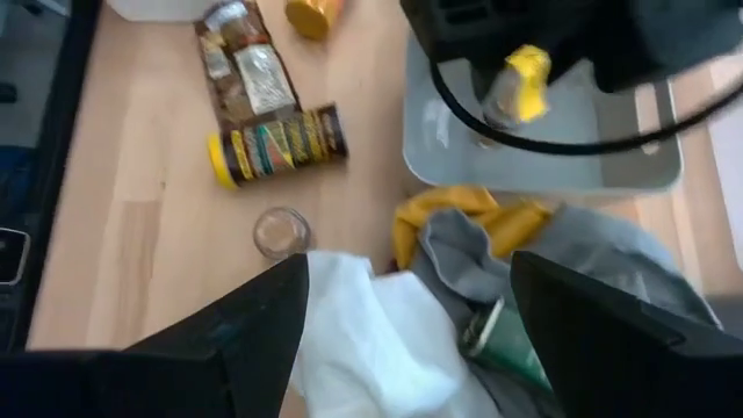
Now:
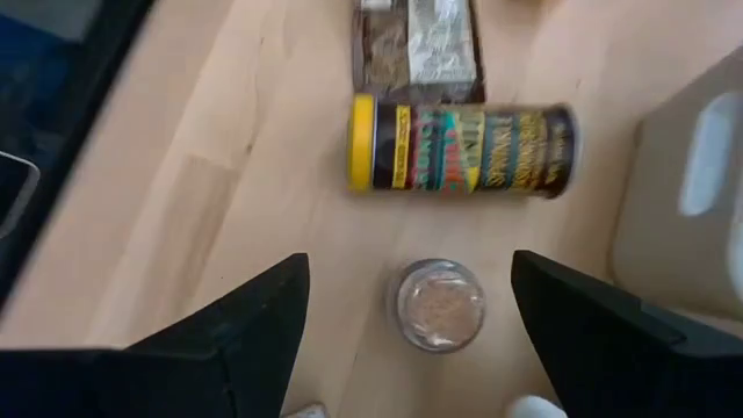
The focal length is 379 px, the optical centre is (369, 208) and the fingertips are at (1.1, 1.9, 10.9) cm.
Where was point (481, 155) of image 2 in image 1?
[288, 145]
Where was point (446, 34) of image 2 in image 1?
[268, 78]
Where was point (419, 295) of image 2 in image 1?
[264, 231]
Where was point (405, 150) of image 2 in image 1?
[244, 156]
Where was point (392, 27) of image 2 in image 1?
[234, 83]
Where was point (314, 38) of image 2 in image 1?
[188, 105]
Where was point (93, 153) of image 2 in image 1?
[62, 219]
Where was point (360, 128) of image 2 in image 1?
[215, 151]
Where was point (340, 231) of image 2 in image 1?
[232, 218]
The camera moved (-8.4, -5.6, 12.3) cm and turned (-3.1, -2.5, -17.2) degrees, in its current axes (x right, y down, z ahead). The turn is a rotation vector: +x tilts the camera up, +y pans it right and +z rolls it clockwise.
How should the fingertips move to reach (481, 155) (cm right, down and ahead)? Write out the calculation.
Same point in image 1: (288, 145)
Lens distortion: small
Without the rotation = (288, 145) rotated by (3.1, 2.5, 17.2) degrees = (329, 106)
Shift in x = 329 − 481 = -152 px
Pixels from centre = 329 − 369 = -40 px
Depth = (focal length × move right − pixels from centre × move ahead) / shift = (379 × (-8.4) − (-40) × 12.3) / (-152) = (-3183.6 − (-492)) / (-152) = -2691.6 / (-152) = 17.7 cm
Right of the camera = (x − centre x) × depth / focal length = (481 − 369) × 17.7 / 379 = 5.2 cm
Down from the camera = (y − centre y) × depth / focal length = (155 − 208) × 17.7 / 379 = -2.5 cm
Offset = (right, down, depth) − fingertips = (5.2, -2.5, 17.7) − (1.1, 1.9, 10.9) = (4.1, -4.4, 6.8) cm
Would the fingertips close on that exact spot? no
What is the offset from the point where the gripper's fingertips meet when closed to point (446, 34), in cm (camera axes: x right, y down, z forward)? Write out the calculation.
Same point in image 1: (268, 78)
Lens distortion: small
Without the rotation = (268, 78) rotated by (3.1, 2.5, 17.2) degrees = (330, 34)
Shift in x = 330 − 446 = -116 px
Pixels from centre = 330 − 369 = -39 px
Depth = (focal length × move right − pixels from centre × move ahead) / shift = (379 × (-8.4) − (-39) × 12.3) / (-116) = (-3183.6 − (-479.7)) / (-116) = -2703.9 / (-116) = 23.3 cm
Right of the camera = (x − centre x) × depth / focal length = (446 − 369) × 23.3 / 379 = 4.7 cm
Down from the camera = (y − centre y) × depth / focal length = (34 − 208) × 23.3 / 379 = -10.7 cm
Offset = (right, down, depth) − fingertips = (4.7, -10.7, 23.3) − (1.1, 1.9, 10.9) = (3.6, -12.6, 12.4) cm
Would the fingertips close on that exact spot? no
